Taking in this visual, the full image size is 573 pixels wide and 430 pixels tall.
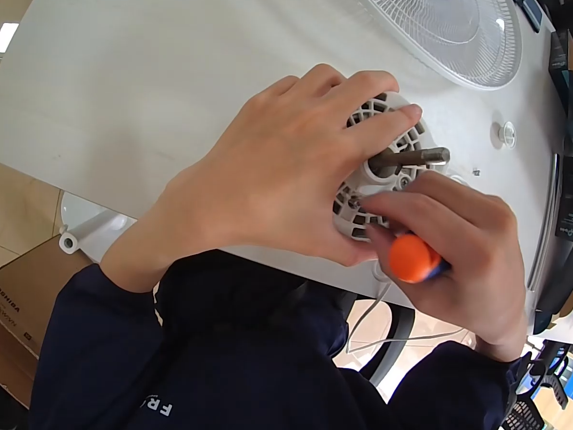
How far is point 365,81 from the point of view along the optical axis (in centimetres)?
17.1

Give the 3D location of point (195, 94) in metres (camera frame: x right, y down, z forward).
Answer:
(-0.094, -0.130, 0.286)

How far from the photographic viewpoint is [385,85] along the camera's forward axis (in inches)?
7.10

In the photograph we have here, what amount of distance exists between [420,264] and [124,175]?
29.0 cm

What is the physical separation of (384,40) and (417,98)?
9.4 centimetres

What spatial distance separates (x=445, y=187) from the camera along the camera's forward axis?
0.483 feet

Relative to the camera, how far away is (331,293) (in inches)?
22.46

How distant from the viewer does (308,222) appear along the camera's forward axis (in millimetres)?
177

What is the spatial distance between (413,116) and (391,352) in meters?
0.554

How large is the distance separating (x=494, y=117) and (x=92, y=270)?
697mm

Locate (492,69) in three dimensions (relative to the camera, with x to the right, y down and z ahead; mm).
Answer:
(360, -241, 368)

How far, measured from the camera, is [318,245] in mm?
184

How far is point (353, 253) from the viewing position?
19.8cm

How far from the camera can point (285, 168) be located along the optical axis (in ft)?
0.531

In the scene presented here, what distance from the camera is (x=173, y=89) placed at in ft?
0.910

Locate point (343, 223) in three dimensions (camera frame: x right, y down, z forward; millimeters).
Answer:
(40, 6, 207)
